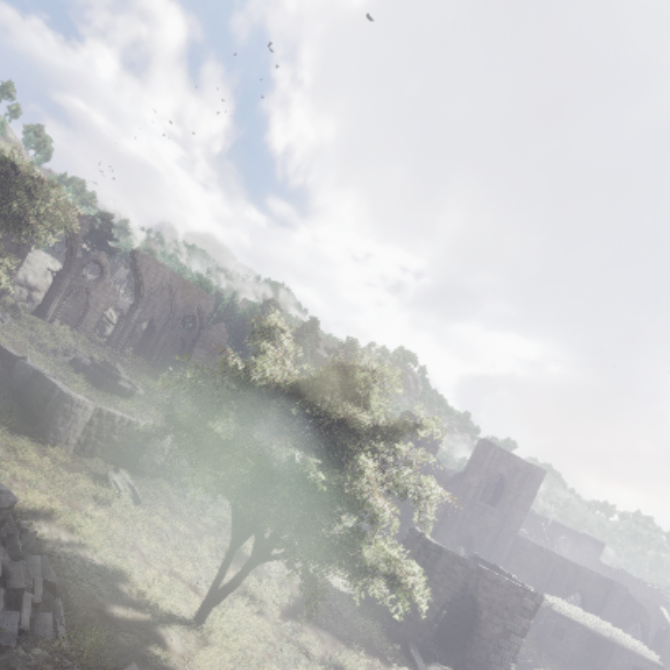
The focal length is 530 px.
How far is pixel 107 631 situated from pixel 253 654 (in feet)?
19.4

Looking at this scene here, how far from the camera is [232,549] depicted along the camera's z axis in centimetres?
1558

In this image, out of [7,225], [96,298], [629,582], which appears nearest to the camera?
[7,225]

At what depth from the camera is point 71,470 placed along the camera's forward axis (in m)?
20.6

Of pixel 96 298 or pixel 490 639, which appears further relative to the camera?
pixel 96 298

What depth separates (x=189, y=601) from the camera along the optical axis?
1609 cm

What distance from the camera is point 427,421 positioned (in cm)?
1550

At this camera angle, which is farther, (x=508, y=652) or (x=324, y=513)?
(x=508, y=652)

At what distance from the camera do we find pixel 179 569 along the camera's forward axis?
714 inches

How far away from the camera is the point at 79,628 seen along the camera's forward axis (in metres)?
11.2

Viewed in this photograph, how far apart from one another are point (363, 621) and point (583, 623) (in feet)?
75.0

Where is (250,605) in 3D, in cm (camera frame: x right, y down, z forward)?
(-313, 1001, 1805)

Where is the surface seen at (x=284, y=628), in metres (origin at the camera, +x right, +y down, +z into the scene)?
(-1.85, 10.85, 18.00)

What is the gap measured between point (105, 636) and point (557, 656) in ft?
110

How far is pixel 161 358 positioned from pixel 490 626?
41972mm

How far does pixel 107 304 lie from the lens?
4859 centimetres

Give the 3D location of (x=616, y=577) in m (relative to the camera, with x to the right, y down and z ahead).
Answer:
(35.48, 31.00, 65.17)

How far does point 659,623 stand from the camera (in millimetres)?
50292

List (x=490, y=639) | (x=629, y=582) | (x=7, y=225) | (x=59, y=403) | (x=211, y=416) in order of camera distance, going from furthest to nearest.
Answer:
(x=629, y=582) → (x=490, y=639) → (x=59, y=403) → (x=7, y=225) → (x=211, y=416)

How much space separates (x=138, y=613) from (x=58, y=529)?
13.0ft

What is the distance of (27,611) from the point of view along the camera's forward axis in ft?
35.1

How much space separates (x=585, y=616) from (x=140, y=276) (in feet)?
154

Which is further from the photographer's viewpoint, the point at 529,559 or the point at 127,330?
the point at 127,330
